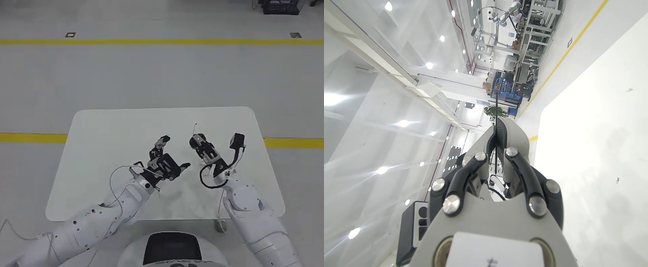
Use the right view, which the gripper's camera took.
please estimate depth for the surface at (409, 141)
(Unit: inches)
192 inches
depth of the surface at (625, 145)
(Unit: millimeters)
242 millimeters
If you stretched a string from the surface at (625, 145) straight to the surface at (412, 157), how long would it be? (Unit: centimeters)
655 centimeters
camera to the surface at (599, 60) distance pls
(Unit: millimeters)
373 millimeters
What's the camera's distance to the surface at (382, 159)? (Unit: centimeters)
396 centimeters
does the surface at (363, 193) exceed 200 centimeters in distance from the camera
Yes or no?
Yes
